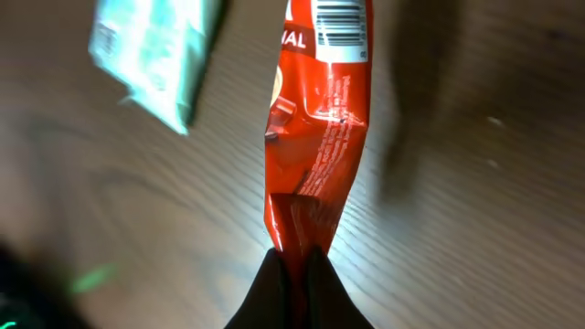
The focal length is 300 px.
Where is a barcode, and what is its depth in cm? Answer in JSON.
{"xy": [340, 24], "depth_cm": 7.3}
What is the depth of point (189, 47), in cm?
15.6
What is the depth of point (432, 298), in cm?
14.8
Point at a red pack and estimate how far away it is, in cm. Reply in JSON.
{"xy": [320, 105], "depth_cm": 7.8}
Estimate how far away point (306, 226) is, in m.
0.084
